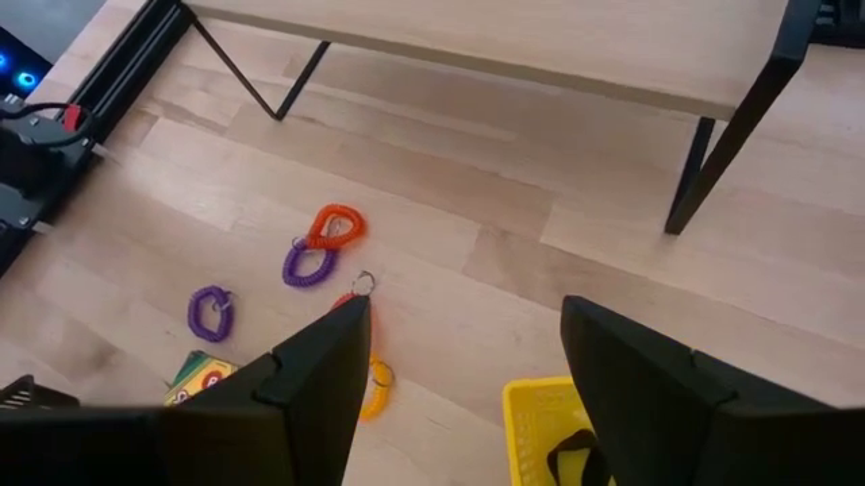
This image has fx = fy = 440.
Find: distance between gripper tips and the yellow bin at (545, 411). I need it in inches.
8.4 in
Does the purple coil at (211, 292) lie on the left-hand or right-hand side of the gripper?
left
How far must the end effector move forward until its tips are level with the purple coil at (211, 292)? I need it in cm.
26.9 cm
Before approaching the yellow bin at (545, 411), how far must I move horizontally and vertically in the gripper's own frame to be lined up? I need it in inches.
right by 2.6 in / down by 5.9 in
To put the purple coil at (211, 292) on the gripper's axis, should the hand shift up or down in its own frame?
down
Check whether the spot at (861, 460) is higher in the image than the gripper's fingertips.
no
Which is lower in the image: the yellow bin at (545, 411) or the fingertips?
the yellow bin at (545, 411)
